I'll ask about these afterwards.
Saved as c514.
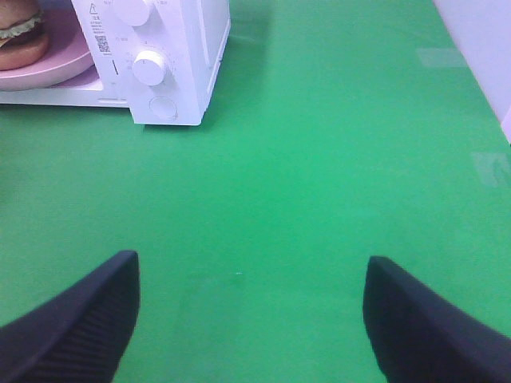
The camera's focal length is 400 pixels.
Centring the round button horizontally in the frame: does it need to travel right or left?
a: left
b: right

b

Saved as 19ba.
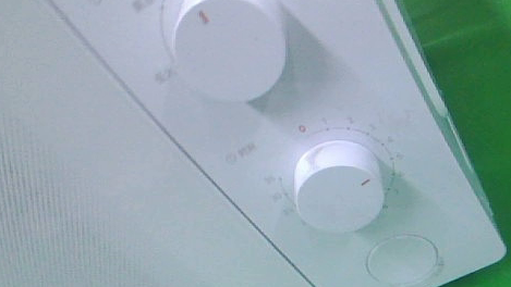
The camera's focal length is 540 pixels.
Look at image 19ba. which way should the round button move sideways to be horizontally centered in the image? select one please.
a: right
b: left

b

